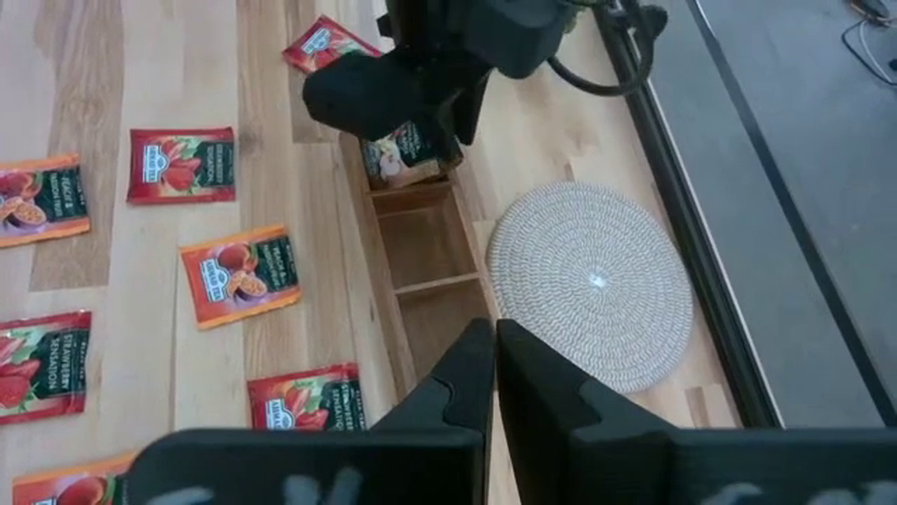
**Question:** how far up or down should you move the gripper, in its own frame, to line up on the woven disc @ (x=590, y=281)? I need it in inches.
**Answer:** 4.2 inches down

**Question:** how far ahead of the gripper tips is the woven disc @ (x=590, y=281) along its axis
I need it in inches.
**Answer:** 10.7 inches

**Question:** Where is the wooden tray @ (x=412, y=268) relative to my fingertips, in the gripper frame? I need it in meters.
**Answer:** 0.040 meters left; 0.083 meters down; 0.244 meters forward

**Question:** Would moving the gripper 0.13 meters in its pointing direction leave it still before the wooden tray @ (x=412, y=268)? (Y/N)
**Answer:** Y

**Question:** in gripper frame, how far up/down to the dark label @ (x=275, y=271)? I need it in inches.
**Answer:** 3.0 inches down

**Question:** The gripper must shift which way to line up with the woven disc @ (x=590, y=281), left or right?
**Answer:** right

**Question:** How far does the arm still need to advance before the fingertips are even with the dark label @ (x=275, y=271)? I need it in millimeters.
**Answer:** 222 millimeters

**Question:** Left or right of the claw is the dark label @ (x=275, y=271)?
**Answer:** left

